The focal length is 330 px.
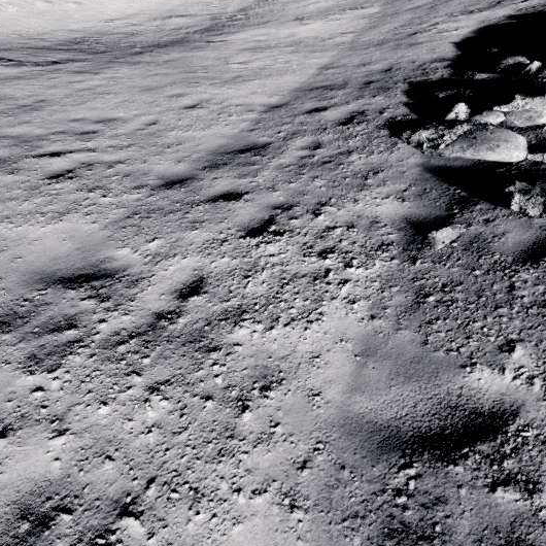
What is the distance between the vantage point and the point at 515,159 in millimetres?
5136

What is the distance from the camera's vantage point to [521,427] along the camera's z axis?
8.70ft

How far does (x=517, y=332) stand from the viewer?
315cm

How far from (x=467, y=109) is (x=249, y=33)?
12.7 metres

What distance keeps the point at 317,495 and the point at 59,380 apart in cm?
243

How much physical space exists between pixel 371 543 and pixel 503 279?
2829 millimetres

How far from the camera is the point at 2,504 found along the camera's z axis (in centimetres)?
226

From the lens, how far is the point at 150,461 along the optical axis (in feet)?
8.27

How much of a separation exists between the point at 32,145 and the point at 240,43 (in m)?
10.8

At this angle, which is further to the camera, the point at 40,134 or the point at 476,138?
the point at 40,134

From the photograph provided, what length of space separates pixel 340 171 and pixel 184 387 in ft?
14.4

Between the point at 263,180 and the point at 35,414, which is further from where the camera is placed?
the point at 263,180

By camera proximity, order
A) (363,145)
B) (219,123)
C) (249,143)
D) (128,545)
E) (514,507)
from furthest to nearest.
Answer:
(219,123)
(249,143)
(363,145)
(514,507)
(128,545)

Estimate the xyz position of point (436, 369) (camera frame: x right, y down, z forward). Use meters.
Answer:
(1.44, 0.85, 3.02)

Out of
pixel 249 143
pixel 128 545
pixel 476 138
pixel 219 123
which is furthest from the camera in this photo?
pixel 219 123

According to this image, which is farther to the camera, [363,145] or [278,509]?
[363,145]

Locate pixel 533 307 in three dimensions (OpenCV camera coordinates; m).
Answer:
(2.49, 0.33, 3.31)

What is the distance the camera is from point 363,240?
437cm

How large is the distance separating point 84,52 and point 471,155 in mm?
16177

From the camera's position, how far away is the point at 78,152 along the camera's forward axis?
6.54m

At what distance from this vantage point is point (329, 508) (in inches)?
93.3

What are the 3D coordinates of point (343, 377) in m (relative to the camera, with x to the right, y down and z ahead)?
(0.64, 0.96, 3.10)

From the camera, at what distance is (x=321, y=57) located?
1170 cm
